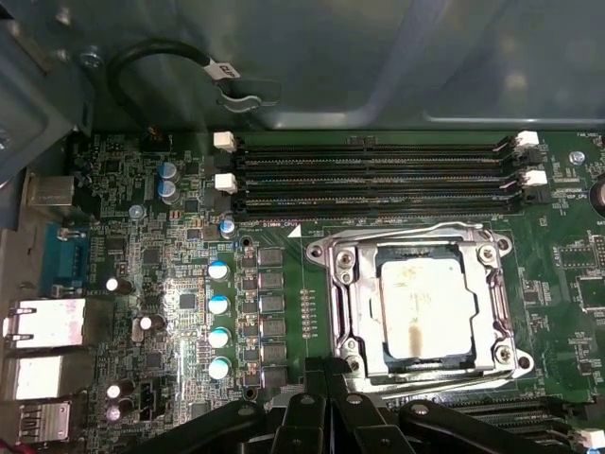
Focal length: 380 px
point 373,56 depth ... 14.6 centimeters
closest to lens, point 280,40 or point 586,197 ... point 280,40
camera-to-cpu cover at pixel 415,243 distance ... 17.7 centimeters
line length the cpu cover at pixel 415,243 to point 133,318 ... 13.1 centimeters
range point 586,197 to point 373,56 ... 14.3 centimeters
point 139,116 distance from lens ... 15.9 centimeters
